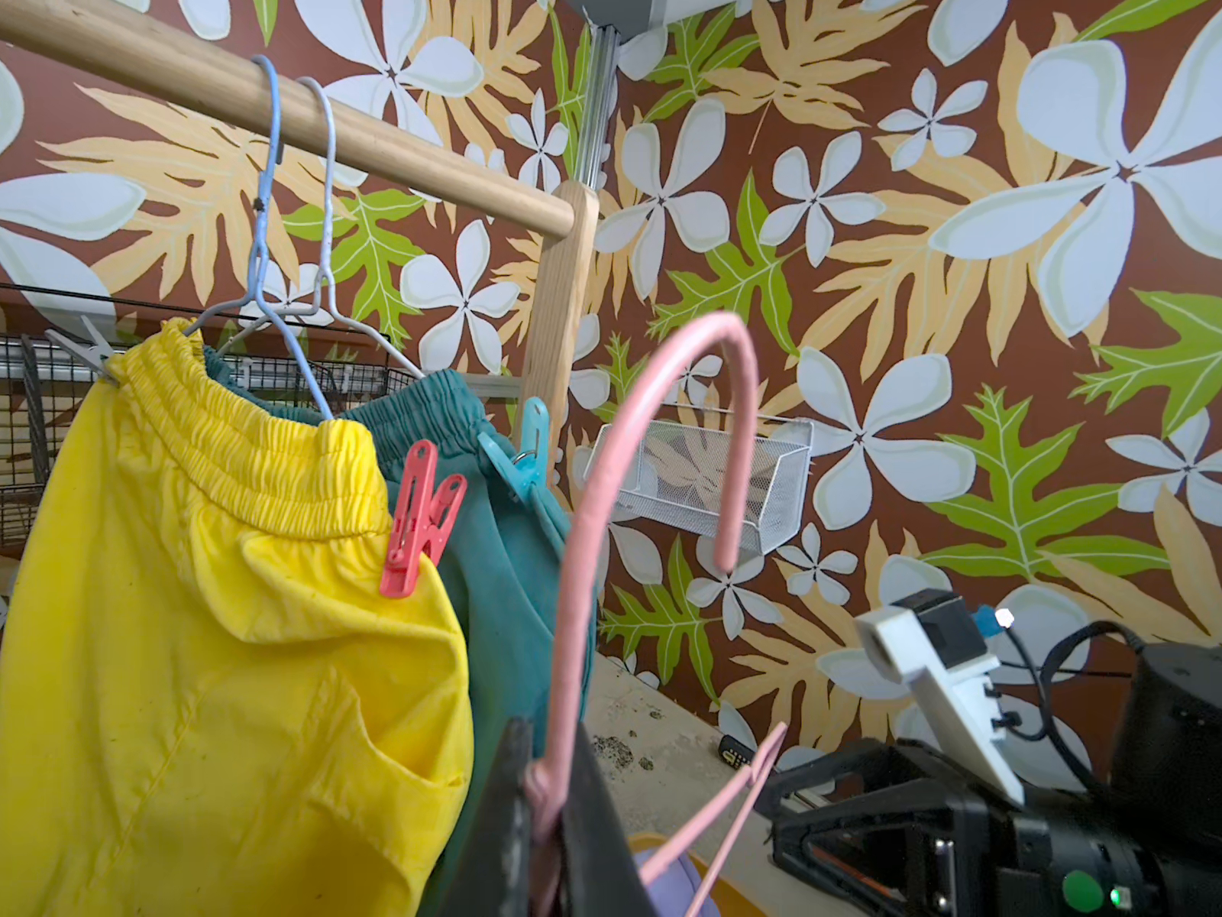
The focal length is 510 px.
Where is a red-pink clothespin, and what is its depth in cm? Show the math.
Location: (425, 513)
Edges: (394, 515), (452, 527)
Apparent span = sqrt((452 - 394)^2 + (527 - 515)^2) = 59 px
True span ≈ 2.3 cm
Depth = focal length * true span / apparent span = 510 * 2.3 / 59 = 19.9 cm
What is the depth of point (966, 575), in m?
0.579
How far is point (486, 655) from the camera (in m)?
0.208
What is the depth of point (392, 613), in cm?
18.4
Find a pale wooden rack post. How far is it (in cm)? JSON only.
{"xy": [94, 36], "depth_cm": 20.4}
